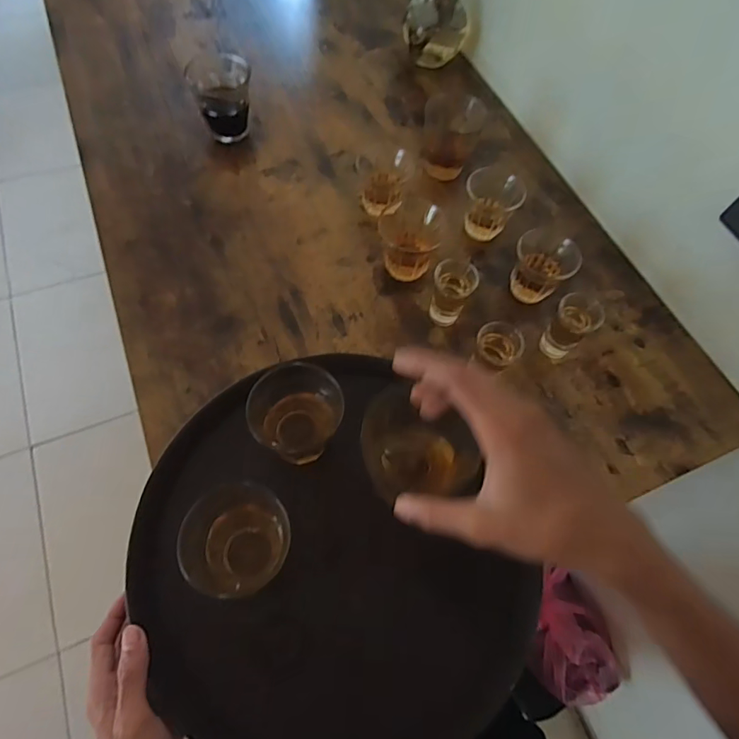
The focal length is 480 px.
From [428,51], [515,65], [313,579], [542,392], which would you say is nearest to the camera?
[313,579]

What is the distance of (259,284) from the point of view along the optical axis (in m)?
0.550

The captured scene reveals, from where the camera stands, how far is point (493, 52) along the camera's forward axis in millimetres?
708

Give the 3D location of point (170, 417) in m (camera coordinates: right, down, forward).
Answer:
(-0.194, 0.047, 0.469)

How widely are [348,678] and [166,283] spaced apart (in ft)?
1.432

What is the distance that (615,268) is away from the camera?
0.597 meters

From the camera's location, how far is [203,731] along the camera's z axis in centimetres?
36.1

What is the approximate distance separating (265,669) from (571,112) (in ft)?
2.338

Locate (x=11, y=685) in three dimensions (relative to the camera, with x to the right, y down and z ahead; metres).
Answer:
(-0.915, 0.808, 1.231)

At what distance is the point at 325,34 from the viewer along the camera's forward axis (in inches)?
30.06

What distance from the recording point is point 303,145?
2.155 feet

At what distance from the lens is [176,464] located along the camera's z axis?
434mm

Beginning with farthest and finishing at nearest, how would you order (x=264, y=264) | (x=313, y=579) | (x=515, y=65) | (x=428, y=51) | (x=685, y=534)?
(x=685, y=534) > (x=428, y=51) > (x=515, y=65) > (x=264, y=264) > (x=313, y=579)

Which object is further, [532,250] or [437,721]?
[532,250]

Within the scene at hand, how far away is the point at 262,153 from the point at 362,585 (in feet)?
1.809

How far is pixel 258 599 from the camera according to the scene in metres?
0.401

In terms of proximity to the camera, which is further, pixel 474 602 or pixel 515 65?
pixel 515 65

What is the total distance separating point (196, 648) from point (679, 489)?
0.893 metres

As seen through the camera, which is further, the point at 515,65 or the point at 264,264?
the point at 515,65

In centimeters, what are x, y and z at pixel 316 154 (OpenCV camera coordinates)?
(-7.2, -29.3, 64.9)

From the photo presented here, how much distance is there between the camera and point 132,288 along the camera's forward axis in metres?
0.536

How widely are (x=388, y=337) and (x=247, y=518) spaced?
0.234 metres

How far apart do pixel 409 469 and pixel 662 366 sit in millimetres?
341
